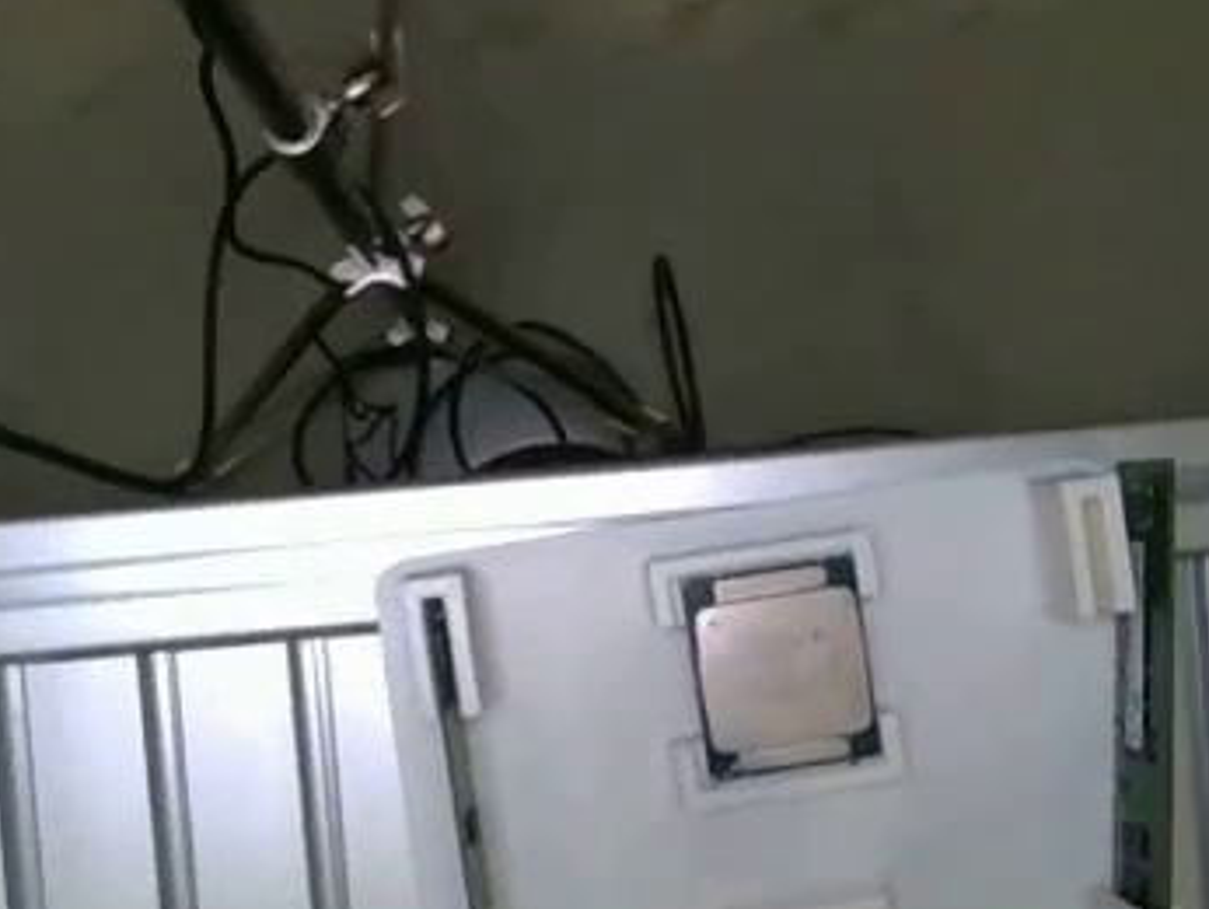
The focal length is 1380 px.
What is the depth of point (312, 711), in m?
0.363
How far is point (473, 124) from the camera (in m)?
1.236
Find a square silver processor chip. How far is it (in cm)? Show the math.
Pixel: (784, 680)
Opposite edges: (766, 570), (796, 767)
Size in the image = sqrt((796 - 766)^2 + (767 - 570)^2) = 199 px
True size ≈ 5.1 cm
Depth = focal length * true size / size in the image = 1380 * 5.1 / 199 = 35.4 cm
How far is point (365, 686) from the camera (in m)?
0.364
